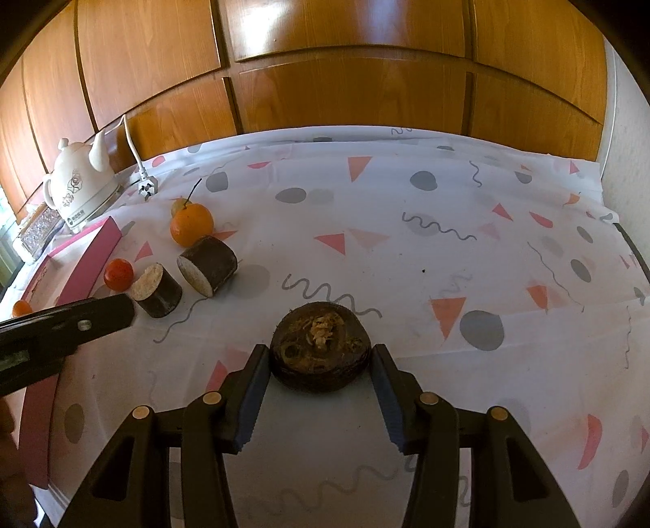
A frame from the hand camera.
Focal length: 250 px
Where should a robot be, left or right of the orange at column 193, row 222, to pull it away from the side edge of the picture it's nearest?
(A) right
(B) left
A

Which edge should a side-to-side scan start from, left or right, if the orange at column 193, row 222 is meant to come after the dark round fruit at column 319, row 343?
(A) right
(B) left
A

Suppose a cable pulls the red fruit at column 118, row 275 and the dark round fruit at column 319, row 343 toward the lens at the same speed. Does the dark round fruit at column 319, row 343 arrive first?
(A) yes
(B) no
A

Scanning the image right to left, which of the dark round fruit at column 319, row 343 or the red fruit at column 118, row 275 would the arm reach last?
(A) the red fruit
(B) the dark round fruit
A

